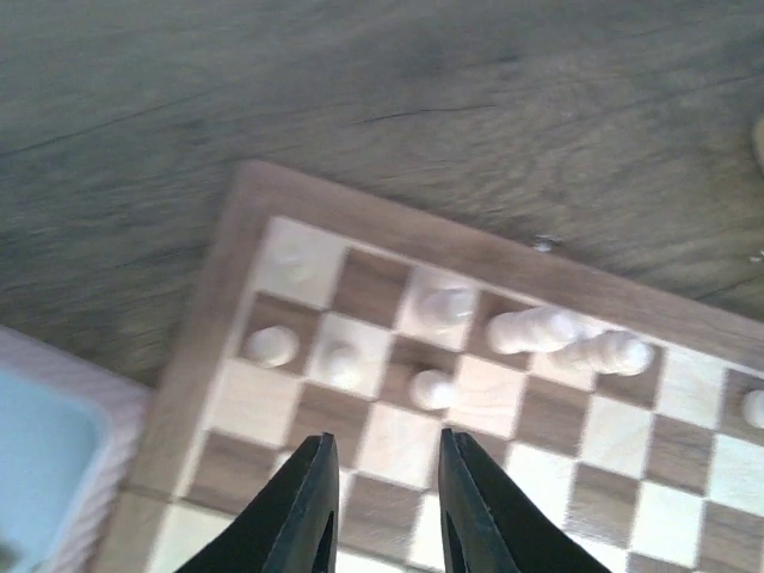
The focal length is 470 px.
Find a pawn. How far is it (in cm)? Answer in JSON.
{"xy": [431, 390], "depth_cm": 19.8}
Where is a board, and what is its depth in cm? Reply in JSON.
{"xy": [642, 464], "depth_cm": 20.4}
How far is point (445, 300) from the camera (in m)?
0.166
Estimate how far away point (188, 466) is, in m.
0.184
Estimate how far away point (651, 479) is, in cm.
20.3
